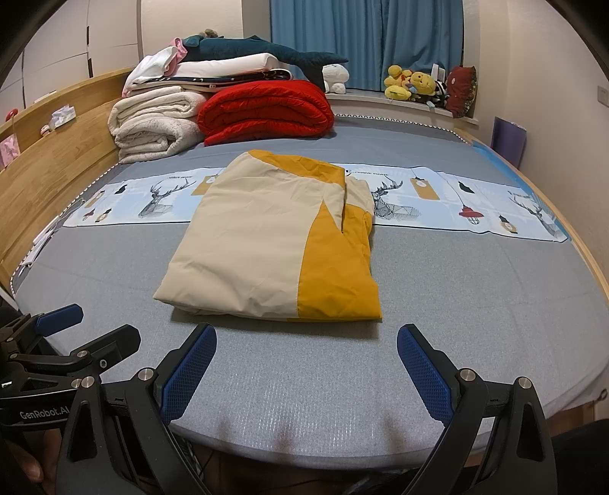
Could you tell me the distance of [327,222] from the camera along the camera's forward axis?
13.11 inches

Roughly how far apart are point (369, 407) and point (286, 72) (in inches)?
44.14

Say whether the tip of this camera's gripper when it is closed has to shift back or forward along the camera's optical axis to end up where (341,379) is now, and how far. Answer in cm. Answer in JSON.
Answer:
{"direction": "forward", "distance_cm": 11.0}

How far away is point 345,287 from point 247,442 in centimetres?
20.5

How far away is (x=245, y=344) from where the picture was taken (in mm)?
277

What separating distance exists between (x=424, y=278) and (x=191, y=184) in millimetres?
655

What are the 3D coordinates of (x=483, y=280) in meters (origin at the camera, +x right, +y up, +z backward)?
(0.314, -0.038, -0.324)

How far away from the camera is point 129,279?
358mm

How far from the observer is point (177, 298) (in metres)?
0.265

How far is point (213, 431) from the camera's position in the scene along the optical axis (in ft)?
0.633

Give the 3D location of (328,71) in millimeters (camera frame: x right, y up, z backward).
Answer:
(141, 1106, -1055)

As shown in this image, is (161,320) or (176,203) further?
(176,203)

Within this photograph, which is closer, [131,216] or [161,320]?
[161,320]

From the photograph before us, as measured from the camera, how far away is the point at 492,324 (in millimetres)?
261

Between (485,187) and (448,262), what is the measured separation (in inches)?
18.63

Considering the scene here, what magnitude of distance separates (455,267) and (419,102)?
52.44 inches

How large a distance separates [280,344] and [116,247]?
18.47 inches

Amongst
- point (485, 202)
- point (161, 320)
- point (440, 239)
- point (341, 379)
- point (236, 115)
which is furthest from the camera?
point (236, 115)

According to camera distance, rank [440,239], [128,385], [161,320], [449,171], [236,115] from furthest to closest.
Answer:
[236,115], [449,171], [440,239], [161,320], [128,385]

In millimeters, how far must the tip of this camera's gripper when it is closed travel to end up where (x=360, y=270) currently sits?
154

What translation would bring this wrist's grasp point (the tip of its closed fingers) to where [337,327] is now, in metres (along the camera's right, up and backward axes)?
(0.040, -0.051, -0.161)

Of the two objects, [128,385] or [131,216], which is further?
[131,216]

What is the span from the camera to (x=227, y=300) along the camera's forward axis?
264 mm

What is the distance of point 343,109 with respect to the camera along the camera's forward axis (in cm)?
117.0

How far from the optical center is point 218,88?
0.788 meters

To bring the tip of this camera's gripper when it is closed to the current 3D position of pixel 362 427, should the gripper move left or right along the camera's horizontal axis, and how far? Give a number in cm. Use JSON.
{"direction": "right", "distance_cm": 6.1}

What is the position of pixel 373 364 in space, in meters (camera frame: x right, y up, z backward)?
(0.081, -0.125, -0.249)
